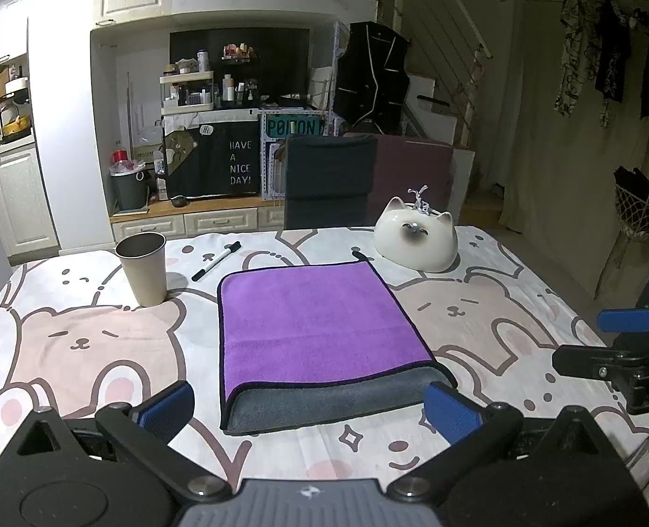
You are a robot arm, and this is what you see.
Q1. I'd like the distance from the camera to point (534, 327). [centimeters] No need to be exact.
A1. 55

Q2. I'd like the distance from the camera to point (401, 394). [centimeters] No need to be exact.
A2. 40

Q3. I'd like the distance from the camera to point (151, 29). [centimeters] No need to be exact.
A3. 171

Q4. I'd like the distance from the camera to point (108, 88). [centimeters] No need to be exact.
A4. 174

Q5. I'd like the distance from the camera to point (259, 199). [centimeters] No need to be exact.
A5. 225

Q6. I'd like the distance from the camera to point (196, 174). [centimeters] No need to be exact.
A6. 209

